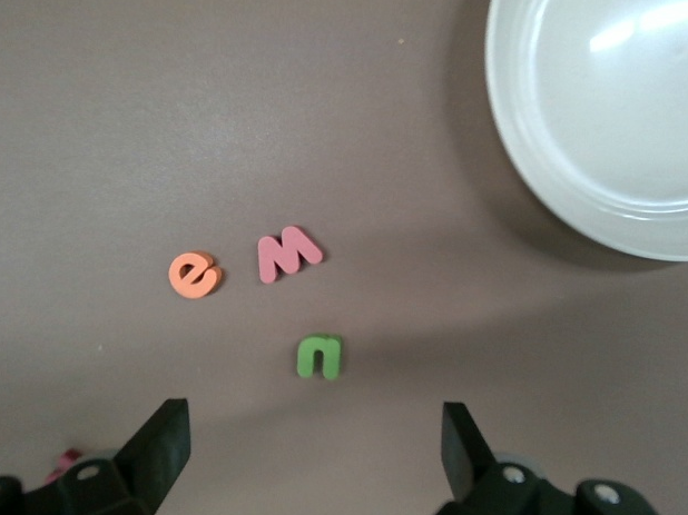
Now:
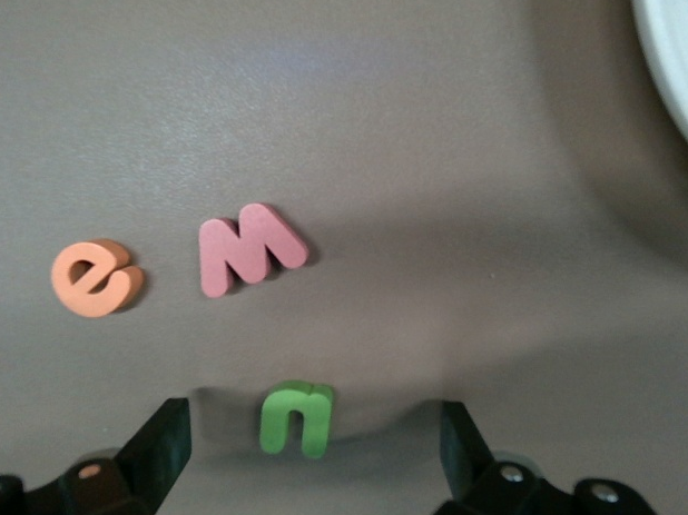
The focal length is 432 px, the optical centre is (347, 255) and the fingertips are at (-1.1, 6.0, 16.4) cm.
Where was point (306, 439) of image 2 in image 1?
[325, 368]
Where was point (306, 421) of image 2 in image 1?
[325, 356]
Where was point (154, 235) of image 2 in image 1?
[228, 246]
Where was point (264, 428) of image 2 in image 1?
[299, 361]
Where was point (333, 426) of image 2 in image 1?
[342, 359]
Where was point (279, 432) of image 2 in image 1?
[309, 363]
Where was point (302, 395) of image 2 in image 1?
[322, 340]
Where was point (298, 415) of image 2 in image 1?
[320, 353]
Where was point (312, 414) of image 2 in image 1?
[328, 352]
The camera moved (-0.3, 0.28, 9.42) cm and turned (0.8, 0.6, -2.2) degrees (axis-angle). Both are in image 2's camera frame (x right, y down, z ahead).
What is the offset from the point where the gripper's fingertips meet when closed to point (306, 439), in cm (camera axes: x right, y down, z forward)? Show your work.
Match in image 1: (325, 368)
Lens distortion: small
With the camera's turn undone = (325, 368) rotated by (-0.8, -0.6, 2.2) degrees = (316, 374)
Parallax in y = 374 - 439 = -65 px
Pixels from centre = 374 - 255 = 119 px
Depth = (focal length * move down - pixels from centre * move ahead) / parallax = (432 * 0.28 - 119 * 9.42) / (-65) = (120.96 - 1120.98) / (-65) = -1000.02 / (-65) = 15.4 cm
Right of the camera = (x - centre x) * depth / focal length = (306 - 347) * 15.4 / 432 = -1.5 cm
Down from the camera = (y - centre y) * depth / focal length = (439 - 255) * 15.4 / 432 = 6.6 cm
From the fingertips = (right, down, depth) - fingertips = (-1.5, 6.6, 15.4) - (-1.1, 6.0, 16.4) = (-0.4, 0.6, -1.0) cm
Between the fingers? yes
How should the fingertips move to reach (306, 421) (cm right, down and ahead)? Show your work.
Match in image 1: (325, 356)
Lens distortion: small
With the camera's turn undone = (325, 356) rotated by (-0.8, -0.6, 2.2) degrees = (316, 361)
Parallax in y = 361 - 421 = -60 px
Pixels from centre = 361 - 255 = 106 px
Depth = (focal length * move down - pixels from centre * move ahead) / parallax = (432 * 0.28 - 106 * 9.42) / (-60) = (120.96 - 998.52) / (-60) = -877.56 / (-60) = 14.6 cm
Right of the camera = (x - centre x) * depth / focal length = (306 - 347) * 14.6 / 432 = -1.4 cm
Down from the camera = (y - centre y) * depth / focal length = (421 - 255) * 14.6 / 432 = 5.6 cm
From the fingertips = (right, down, depth) - fingertips = (-1.4, 5.6, 14.6) - (-1.1, 6.0, 16.4) = (-0.3, -0.4, -1.8) cm
Between the fingers? yes
